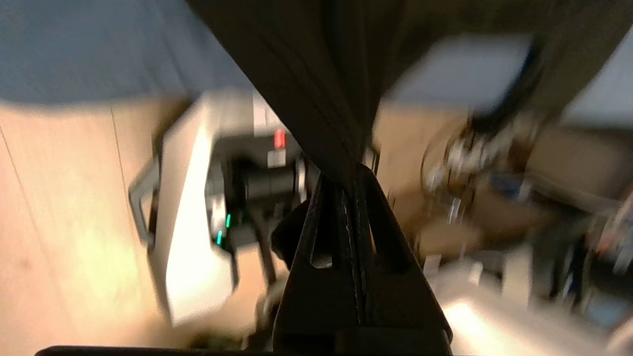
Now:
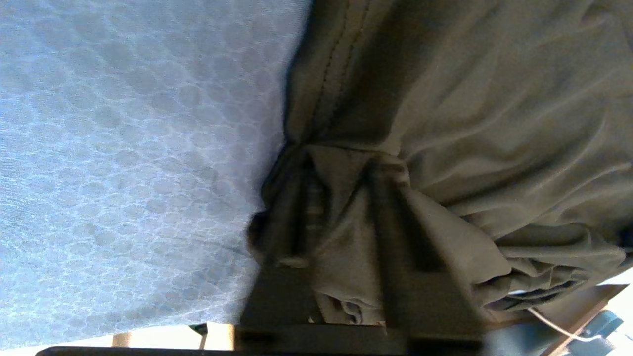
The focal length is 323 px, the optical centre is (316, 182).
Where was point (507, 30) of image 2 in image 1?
out of view
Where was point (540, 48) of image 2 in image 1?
out of view
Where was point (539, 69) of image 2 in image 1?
out of view
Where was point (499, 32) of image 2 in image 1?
out of view
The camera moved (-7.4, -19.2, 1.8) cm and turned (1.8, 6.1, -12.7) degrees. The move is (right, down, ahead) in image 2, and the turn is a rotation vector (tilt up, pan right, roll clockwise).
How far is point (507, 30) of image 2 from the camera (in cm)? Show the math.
Match in image 1: out of view, so can't triangulate
Depth ≈ 12.1 cm
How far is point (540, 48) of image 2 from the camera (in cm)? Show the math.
Match in image 1: out of view, so can't triangulate
Depth ≈ 13.4 cm
